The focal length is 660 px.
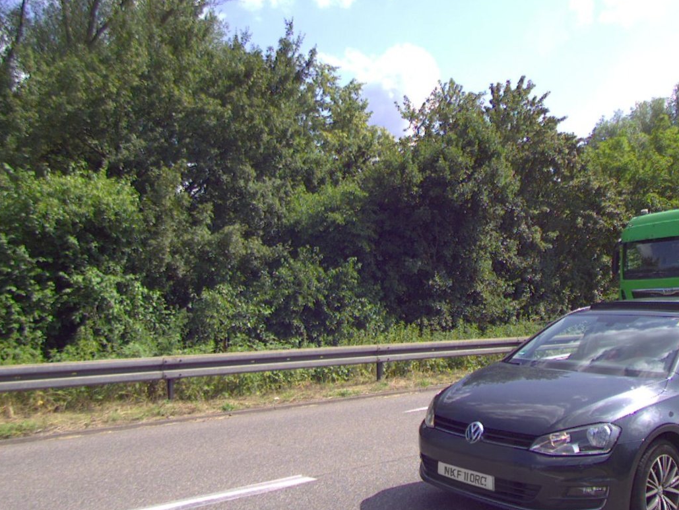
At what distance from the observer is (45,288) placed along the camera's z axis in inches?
474

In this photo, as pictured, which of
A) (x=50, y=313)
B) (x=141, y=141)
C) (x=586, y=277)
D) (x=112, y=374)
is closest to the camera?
(x=112, y=374)

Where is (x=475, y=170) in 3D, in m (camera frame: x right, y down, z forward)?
(3.72, -2.23, 18.01)

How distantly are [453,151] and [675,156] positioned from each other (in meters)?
19.5

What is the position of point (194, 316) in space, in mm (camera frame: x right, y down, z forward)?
(-2984, 1216, 13564)

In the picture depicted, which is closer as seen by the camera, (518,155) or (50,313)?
(50,313)

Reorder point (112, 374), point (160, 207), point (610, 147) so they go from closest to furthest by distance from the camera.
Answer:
point (112, 374) < point (160, 207) < point (610, 147)

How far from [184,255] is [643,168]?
74.6 ft

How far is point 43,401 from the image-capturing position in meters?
8.82

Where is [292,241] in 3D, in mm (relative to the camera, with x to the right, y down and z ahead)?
(-1273, -350, 17903)

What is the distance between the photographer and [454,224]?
17916mm

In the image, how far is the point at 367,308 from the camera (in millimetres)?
15240

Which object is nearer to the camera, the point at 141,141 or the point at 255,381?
the point at 255,381

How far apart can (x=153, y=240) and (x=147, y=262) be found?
812mm

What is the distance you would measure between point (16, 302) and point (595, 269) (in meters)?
17.9

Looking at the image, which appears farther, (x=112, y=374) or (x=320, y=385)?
(x=320, y=385)

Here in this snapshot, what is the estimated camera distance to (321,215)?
17.3 m

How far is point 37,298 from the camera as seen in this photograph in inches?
456

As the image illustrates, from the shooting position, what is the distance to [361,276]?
16.4 metres

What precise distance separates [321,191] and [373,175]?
309 cm

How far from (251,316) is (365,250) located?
3594mm

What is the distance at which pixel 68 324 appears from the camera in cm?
1231

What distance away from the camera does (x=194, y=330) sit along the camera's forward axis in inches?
532
